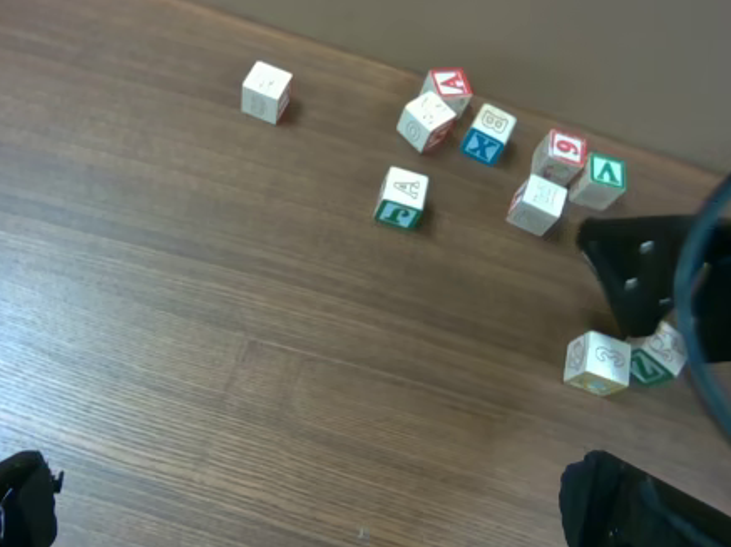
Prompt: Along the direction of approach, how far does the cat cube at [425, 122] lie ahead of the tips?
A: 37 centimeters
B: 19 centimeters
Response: A

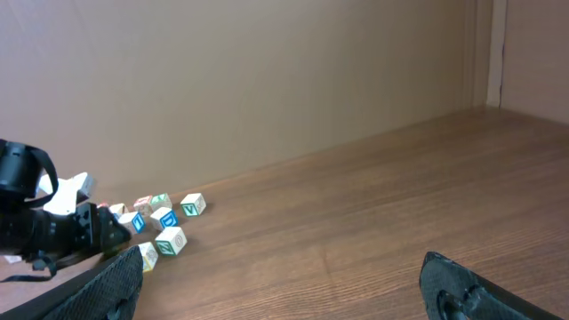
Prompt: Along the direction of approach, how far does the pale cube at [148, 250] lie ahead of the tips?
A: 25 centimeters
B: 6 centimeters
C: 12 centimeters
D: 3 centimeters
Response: A

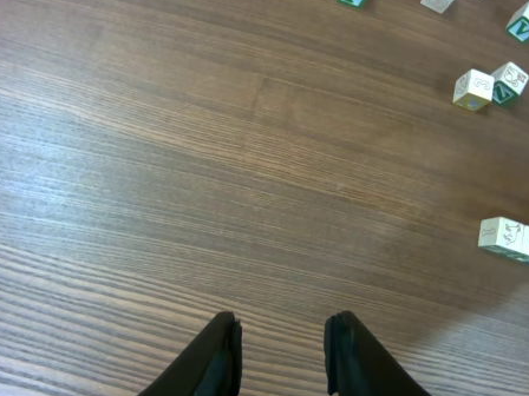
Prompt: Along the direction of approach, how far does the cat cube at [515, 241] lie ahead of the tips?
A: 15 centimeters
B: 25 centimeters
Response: B

